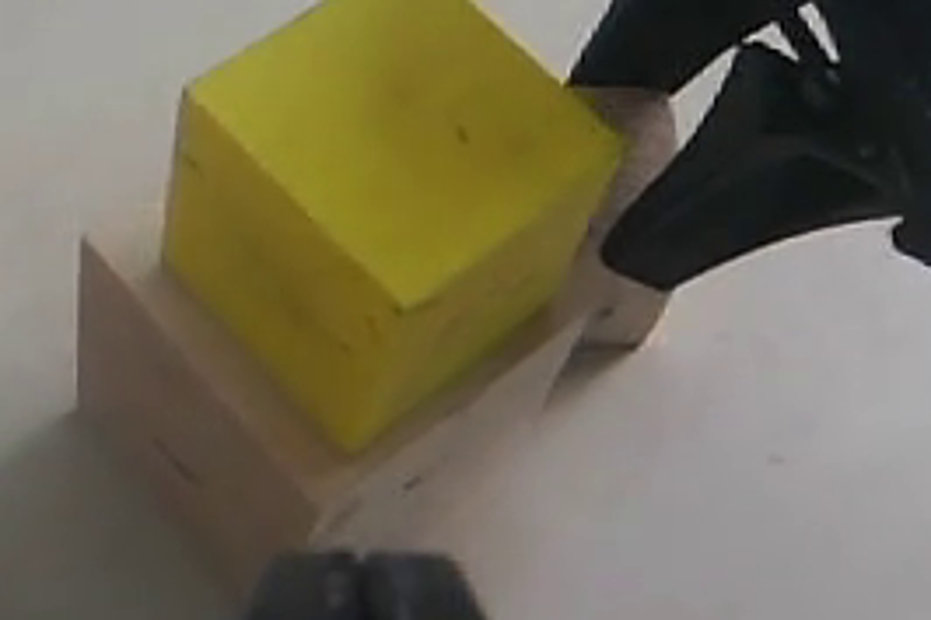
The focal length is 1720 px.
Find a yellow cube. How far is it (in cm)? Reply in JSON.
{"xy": [390, 176], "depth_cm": 30.8}
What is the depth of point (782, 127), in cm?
32.6
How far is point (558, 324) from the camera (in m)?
0.367
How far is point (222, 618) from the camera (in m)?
0.405
